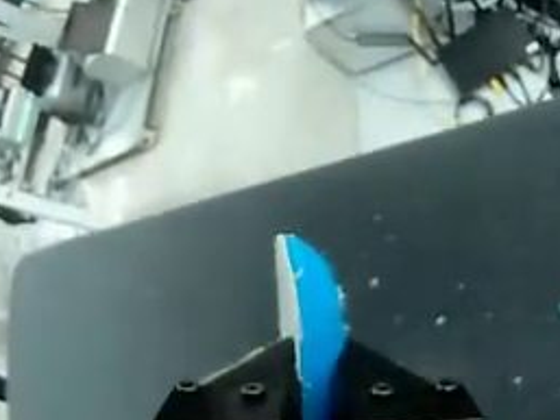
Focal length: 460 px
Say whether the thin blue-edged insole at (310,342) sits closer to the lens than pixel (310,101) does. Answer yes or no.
yes
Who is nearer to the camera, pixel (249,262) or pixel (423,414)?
pixel (423,414)
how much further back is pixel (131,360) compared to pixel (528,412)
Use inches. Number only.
7.0
